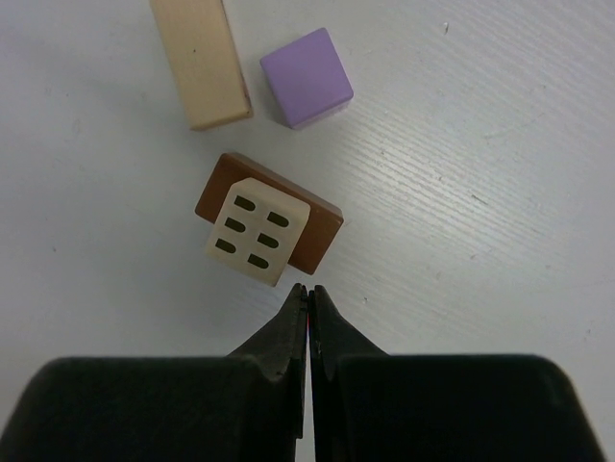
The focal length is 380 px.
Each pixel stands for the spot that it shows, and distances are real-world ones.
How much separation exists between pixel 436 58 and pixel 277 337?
15.2cm

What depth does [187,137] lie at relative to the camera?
0.186 meters

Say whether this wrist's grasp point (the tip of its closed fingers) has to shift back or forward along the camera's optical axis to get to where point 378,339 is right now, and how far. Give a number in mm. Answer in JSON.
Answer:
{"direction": "forward", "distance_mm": 56}

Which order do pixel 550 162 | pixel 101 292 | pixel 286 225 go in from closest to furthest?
pixel 286 225 → pixel 550 162 → pixel 101 292

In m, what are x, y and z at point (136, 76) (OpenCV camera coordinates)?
(-0.085, -0.076, 0.181)

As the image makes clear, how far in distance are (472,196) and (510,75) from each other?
5.9 cm

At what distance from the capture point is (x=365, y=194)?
0.621 feet

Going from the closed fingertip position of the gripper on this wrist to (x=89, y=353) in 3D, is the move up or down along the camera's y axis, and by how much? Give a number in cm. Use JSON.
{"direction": "down", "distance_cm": 4.5}

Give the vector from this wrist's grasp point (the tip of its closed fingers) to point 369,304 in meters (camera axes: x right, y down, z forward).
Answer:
(0.032, 0.014, 0.052)

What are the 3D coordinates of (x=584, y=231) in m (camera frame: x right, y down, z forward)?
(0.139, -0.001, 0.190)

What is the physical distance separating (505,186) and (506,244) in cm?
3.0

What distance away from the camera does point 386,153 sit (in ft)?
0.607

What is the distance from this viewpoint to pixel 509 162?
184mm

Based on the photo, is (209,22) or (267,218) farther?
(209,22)

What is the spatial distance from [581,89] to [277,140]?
147mm

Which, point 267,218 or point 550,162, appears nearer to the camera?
point 267,218

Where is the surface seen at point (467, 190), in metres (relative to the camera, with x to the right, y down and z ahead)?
(0.077, -0.022, 0.187)

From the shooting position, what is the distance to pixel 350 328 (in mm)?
99

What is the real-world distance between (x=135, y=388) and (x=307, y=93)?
139mm

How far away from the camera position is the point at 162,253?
0.198 metres

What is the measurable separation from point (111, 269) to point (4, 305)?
0.067 metres

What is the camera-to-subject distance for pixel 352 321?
8.00 inches

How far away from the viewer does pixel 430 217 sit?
0.191 m

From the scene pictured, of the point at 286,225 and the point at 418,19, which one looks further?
the point at 418,19

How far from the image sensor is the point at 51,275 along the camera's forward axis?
0.203 metres

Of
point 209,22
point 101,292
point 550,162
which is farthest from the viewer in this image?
point 101,292

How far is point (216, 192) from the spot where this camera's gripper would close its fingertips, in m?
0.058
